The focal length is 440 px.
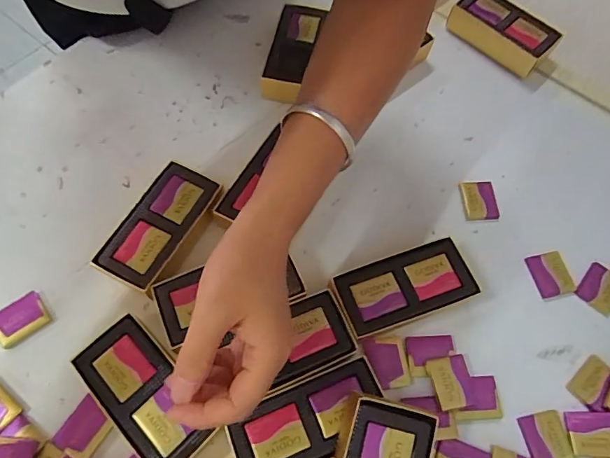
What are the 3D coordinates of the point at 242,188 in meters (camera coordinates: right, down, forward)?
(-0.056, -0.036, 0.392)

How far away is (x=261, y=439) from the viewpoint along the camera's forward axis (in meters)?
0.310

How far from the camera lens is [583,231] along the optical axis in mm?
430

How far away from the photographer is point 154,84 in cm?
47.3

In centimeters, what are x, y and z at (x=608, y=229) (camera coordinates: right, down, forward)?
(30.1, 0.0, 43.2)

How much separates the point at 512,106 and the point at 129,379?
1.558ft

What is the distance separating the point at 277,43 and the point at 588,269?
384mm

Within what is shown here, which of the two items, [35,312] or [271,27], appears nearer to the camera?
[35,312]

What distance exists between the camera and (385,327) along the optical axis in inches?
13.60

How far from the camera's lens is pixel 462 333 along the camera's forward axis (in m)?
0.378

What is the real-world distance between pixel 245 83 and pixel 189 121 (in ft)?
0.256

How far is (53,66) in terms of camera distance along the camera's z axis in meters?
0.477

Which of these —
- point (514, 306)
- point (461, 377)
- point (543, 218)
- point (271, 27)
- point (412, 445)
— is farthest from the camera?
point (271, 27)

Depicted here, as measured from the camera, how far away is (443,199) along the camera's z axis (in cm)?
43.7

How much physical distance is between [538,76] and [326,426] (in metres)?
0.451

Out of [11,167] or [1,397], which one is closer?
[1,397]

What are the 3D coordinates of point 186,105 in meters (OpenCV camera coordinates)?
(-0.126, -0.131, 0.463)

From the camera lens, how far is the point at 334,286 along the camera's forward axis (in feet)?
1.175

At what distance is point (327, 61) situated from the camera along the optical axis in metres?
0.295

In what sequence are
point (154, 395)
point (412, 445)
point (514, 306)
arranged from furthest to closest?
point (514, 306)
point (154, 395)
point (412, 445)

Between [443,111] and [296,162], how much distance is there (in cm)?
28.0

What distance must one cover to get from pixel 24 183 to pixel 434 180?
0.402 meters

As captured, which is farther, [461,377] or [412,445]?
[461,377]
